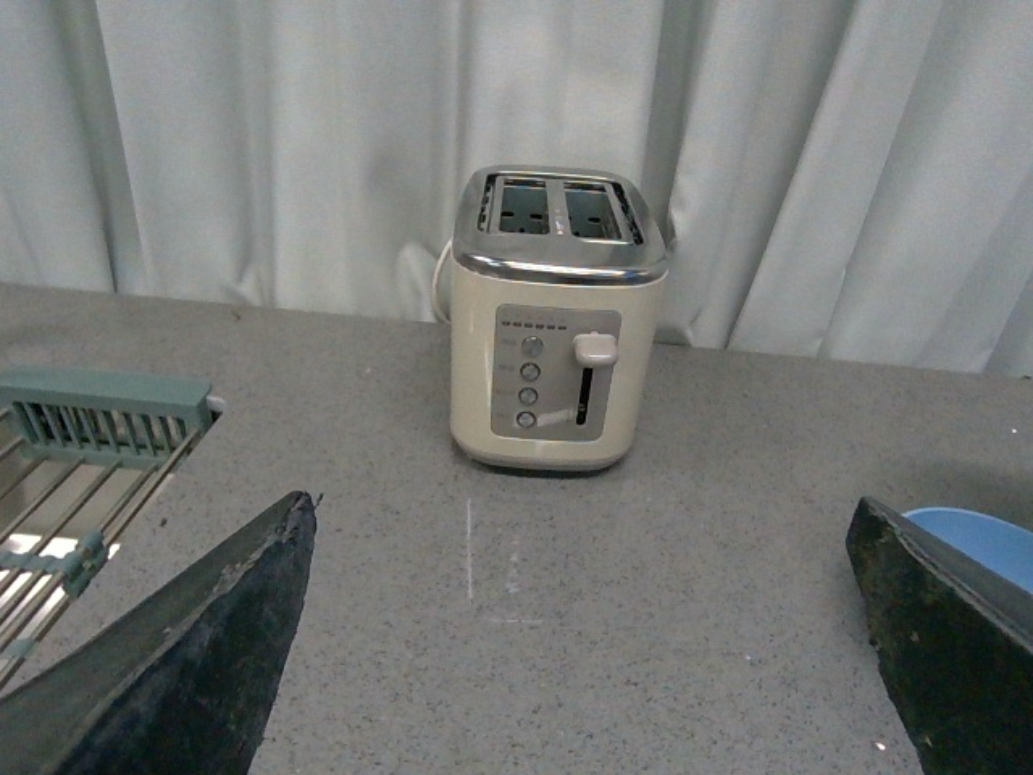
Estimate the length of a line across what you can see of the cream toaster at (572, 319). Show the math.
Actual size ≈ 14.4 cm
Edge pixels: (452, 314), (656, 323)
Size in the image = √((656 − 452)² + (323 − 314)²) = 204 px
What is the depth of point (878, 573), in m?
0.090
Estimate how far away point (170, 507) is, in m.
0.474
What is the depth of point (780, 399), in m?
0.648
